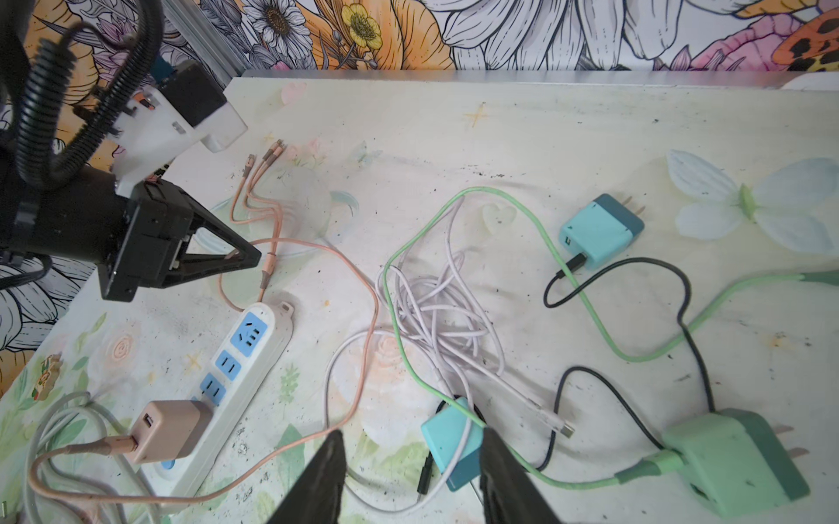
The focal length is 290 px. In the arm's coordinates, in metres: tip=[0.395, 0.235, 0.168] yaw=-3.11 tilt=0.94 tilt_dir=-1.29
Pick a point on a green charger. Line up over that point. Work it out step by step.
Green charger: at (735, 463)
Where the gripper would land: (466, 431)
Gap right in the image ≈ 0.147 m
Gap up in the image ≈ -0.014 m
Image right, in the arm's axes = (cos(yaw), sin(yaw)) = (cos(-3.11), sin(-3.11)) = (-1.000, -0.032)
Image up, in the arm's axes = (-sin(yaw), cos(yaw)) = (0.032, -1.000)
Move = gap right · image right + gap up · image up = 0.147 · (-1.000, -0.032) + (-0.014) · (0.032, -1.000) = (-0.147, 0.009) m
Goal = tip + move = (0.395, 0.235) + (-0.147, 0.009) = (0.248, 0.244) m
Length of the move = √((-0.147)² + 0.009²) = 0.147 m
Lined up already (within 0.02 m)? 0.147 ≥ 0.02, so no
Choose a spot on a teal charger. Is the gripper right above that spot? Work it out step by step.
Teal charger: at (449, 446)
Where the gripper would land: (466, 431)
Gap right in the image ≈ -0.012 m
Gap up in the image ≈ -0.009 m
Image right, in the arm's axes = (cos(yaw), sin(yaw)) = (cos(-3.11), sin(-3.11)) = (-1.000, -0.032)
Image up, in the arm's axes = (-sin(yaw), cos(yaw)) = (0.032, -1.000)
Move = gap right · image right + gap up · image up = -0.012 · (-1.000, -0.032) + (-0.009) · (0.032, -1.000) = (0.012, 0.009) m
Goal = tip + move = (0.395, 0.235) + (0.012, 0.009) = (0.407, 0.244) m
Length of the move = √(0.012² + 0.009²) = 0.015 m
Lined up (within 0.02 m)? 0.015 < 0.02, so yes
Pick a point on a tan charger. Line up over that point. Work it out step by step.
Tan charger: at (167, 428)
Where the gripper would land: (466, 431)
Gap right in the image ≈ -0.236 m
Gap up in the image ≈ 0.002 m
Image right, in the arm's axes = (cos(yaw), sin(yaw)) = (cos(-3.11), sin(-3.11)) = (-1.000, -0.032)
Image up, in the arm's axes = (-sin(yaw), cos(yaw)) = (0.032, -1.000)
Move = gap right · image right + gap up · image up = -0.236 · (-1.000, -0.032) + 0.002 · (0.032, -1.000) = (0.236, 0.006) m
Goal = tip + move = (0.395, 0.235) + (0.236, 0.006) = (0.631, 0.241) m
Length of the move = √(0.236² + 0.006²) = 0.236 m
Lined up already (within 0.02 m)? 0.236 ≥ 0.02, so no
